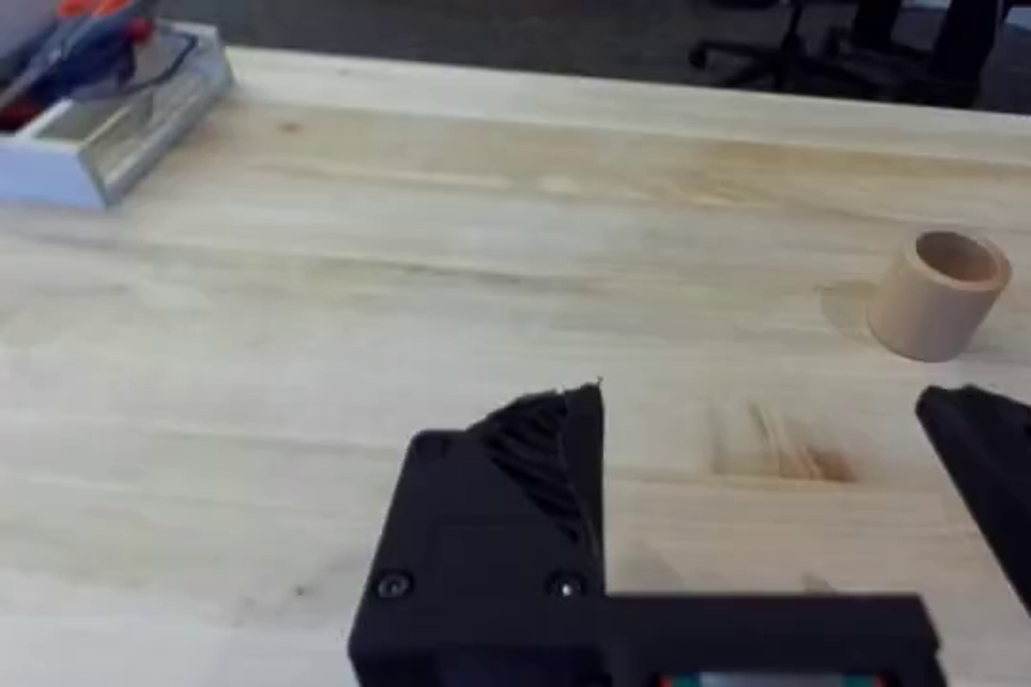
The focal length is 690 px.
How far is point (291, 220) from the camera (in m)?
0.454
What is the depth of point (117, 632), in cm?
27.4
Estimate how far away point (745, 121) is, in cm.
58.3
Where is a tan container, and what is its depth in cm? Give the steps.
Pixel: (919, 292)
Opposite edges: (898, 352), (973, 237)
Apparent span = √((973 - 898)² + (352 - 237)²) = 137 px
Physical span ≈ 7.7 cm
Depth = focal length × physical span / apparent span = 690 × 7.7 / 137 = 38.8 cm
